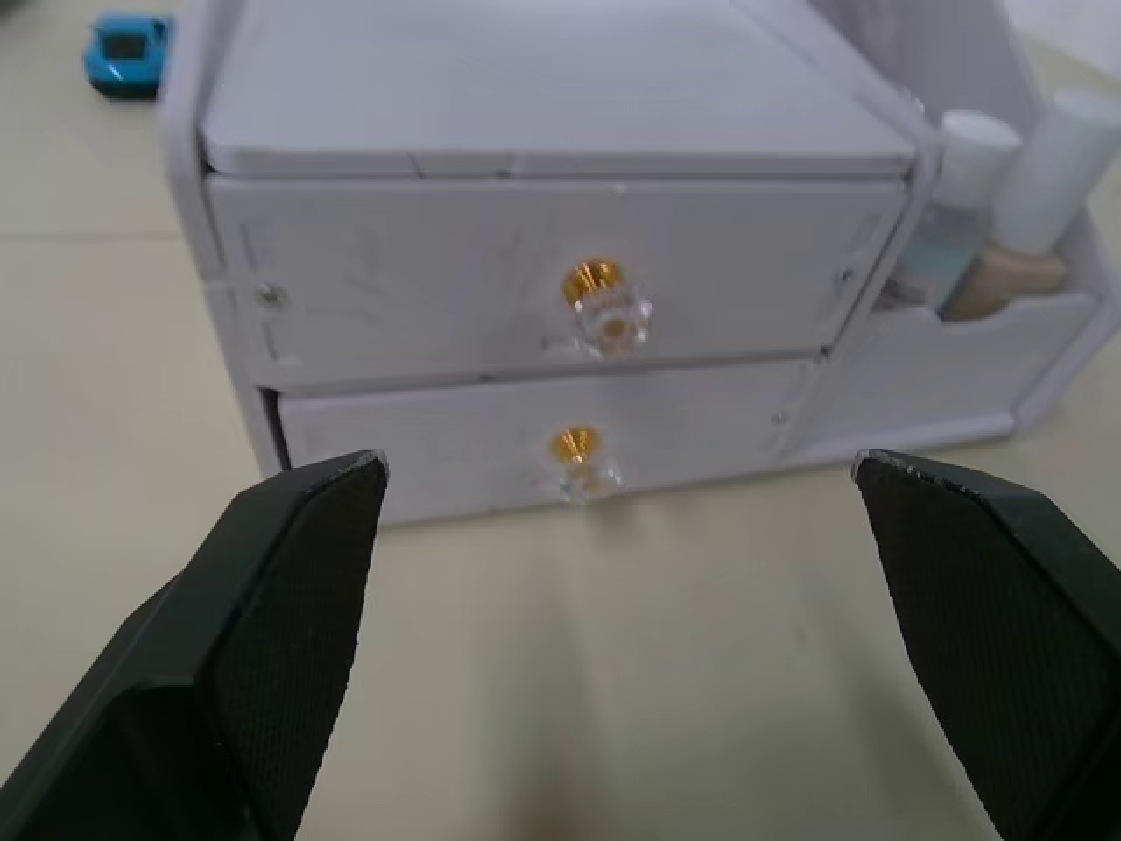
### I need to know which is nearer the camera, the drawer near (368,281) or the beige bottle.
The drawer

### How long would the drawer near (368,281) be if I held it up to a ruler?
~14.9 cm

